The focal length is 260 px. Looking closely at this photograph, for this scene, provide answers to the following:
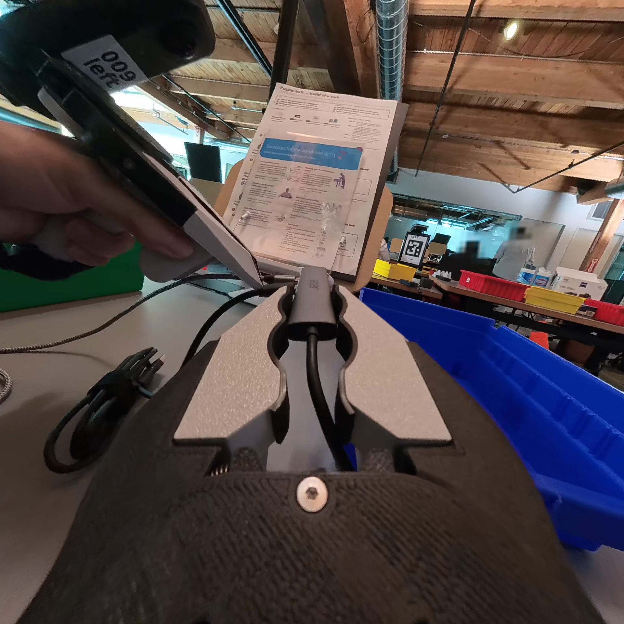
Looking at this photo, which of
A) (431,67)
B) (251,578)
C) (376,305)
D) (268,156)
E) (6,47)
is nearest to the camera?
(251,578)

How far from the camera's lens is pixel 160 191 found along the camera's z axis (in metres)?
0.14

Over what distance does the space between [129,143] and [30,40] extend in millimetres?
76

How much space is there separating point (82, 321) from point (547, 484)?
48.1 centimetres

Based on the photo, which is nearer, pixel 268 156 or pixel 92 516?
pixel 92 516

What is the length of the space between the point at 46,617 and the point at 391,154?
2.086ft

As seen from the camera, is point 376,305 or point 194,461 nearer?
point 194,461

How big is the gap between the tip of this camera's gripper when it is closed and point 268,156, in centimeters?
51.1

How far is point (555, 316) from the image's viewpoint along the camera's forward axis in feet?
4.75

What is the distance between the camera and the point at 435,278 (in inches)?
78.54

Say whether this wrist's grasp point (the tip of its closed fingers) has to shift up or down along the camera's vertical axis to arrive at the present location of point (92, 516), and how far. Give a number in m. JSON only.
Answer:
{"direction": "down", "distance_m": 0.053}

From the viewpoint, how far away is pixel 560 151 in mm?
4854

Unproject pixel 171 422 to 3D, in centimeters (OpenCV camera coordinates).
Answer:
(-3.6, 2.8, 6.6)

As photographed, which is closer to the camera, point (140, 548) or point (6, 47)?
point (140, 548)

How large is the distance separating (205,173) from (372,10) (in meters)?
2.20

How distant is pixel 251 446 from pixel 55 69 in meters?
0.20

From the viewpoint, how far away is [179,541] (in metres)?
0.04

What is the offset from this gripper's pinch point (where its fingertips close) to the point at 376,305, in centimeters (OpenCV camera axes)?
(10.9, 0.3, 28.6)

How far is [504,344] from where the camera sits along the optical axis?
36.0cm

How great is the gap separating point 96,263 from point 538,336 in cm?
366.5

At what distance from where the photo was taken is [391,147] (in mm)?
531

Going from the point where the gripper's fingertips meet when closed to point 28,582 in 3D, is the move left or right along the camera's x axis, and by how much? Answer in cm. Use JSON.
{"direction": "left", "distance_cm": 12.2}

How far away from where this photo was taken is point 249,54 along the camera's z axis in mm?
4098

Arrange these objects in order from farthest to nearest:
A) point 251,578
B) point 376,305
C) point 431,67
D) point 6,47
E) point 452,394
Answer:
point 431,67 → point 376,305 → point 6,47 → point 452,394 → point 251,578

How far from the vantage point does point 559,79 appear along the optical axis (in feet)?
10.26

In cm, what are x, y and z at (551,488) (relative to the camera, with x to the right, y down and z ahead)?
(14.6, 10.8, 16.0)

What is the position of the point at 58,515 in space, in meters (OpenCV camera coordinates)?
(-0.132, 0.107, 0.137)
